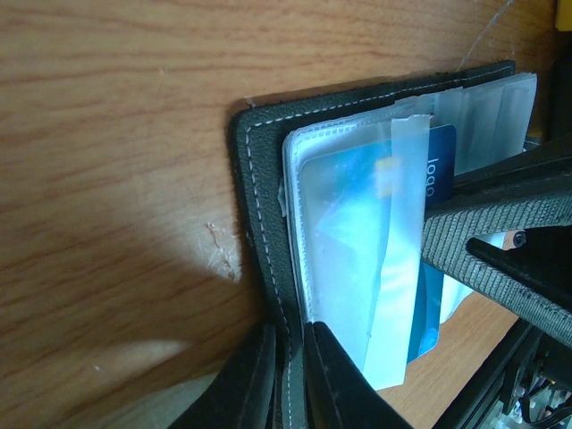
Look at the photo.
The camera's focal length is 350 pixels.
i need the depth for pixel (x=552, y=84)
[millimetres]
Close to 215 mm.
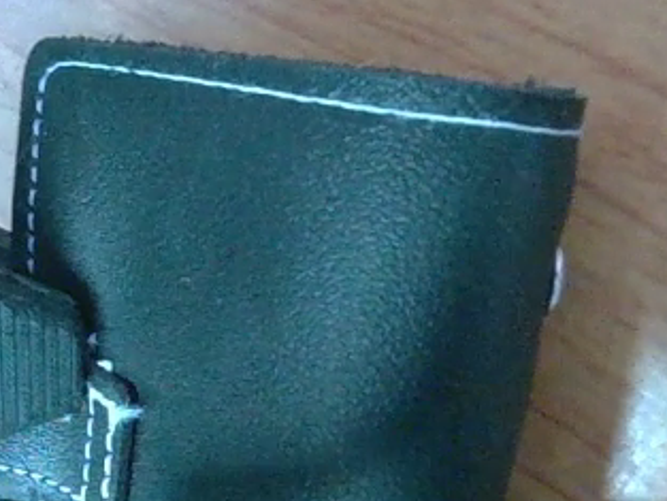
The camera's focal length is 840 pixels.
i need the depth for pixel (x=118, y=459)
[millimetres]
Close to 100 mm.
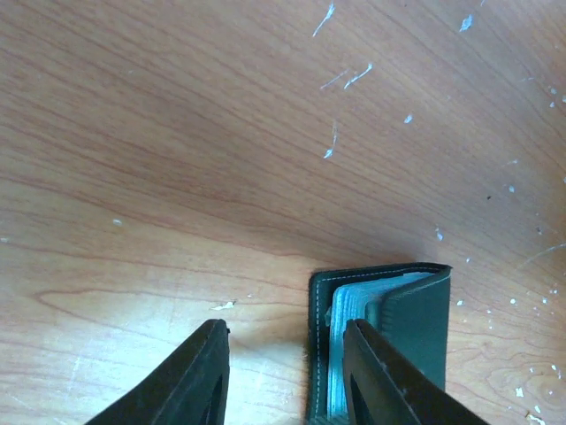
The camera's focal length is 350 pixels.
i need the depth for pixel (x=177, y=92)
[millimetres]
Close to 131 mm.
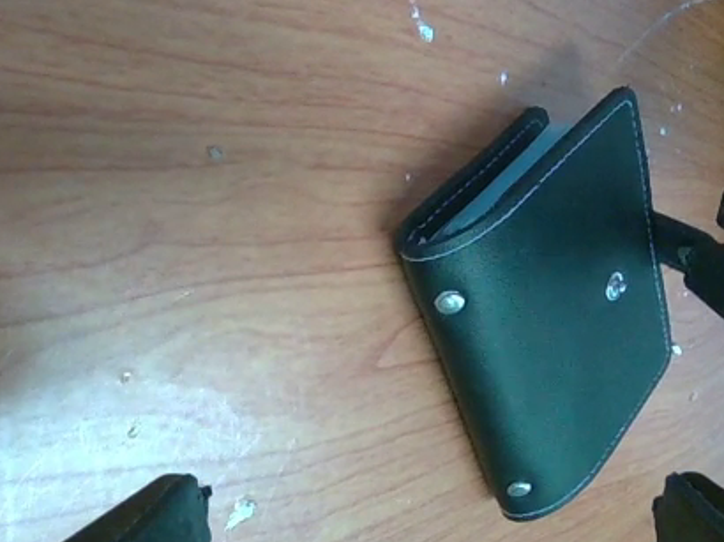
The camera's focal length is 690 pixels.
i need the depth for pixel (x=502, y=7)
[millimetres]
Close to 174 mm.
